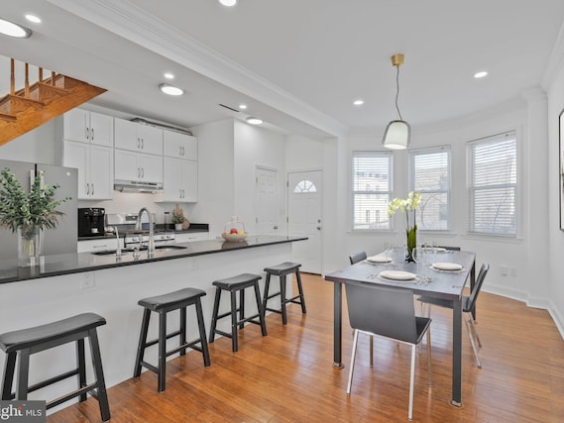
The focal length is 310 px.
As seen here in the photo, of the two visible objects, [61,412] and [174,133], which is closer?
[61,412]

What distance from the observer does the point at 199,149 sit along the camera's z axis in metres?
5.86

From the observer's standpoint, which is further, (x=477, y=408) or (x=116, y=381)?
(x=116, y=381)

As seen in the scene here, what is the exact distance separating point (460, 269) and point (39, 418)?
303 cm

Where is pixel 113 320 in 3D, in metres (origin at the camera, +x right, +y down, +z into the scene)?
(-1.25, 0.81, 2.37)

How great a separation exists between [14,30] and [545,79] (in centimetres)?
531

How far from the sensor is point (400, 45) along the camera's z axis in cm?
288

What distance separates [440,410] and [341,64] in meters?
3.17

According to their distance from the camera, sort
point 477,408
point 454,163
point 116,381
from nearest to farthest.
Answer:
point 477,408
point 116,381
point 454,163

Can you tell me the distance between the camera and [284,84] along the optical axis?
3.84 m

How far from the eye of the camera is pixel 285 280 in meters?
3.92

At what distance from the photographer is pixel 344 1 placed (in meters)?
2.32

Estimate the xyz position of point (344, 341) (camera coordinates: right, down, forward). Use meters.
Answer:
(0.61, 1.26, 3.02)

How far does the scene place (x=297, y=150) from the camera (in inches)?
253

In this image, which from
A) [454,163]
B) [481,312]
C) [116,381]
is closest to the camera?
[116,381]

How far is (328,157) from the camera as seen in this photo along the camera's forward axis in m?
5.78

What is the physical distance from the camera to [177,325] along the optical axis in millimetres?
2833

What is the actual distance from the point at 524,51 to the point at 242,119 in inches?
155

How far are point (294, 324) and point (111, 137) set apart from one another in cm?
375

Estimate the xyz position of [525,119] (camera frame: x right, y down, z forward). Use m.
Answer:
(3.37, -1.27, 4.17)

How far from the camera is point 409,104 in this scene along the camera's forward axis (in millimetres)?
4486

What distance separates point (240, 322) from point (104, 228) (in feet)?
9.31

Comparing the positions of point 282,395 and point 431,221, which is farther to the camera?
point 431,221
